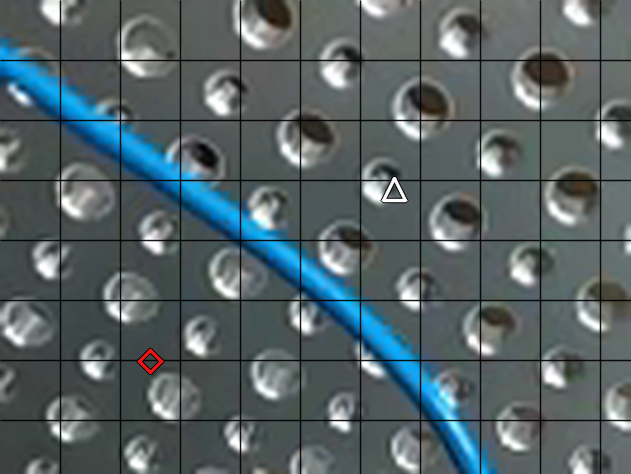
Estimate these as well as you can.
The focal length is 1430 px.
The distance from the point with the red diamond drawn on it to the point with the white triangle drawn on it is 2.2 in.
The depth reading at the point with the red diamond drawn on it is 10.4 in.
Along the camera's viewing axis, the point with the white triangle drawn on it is 9.7 in out.
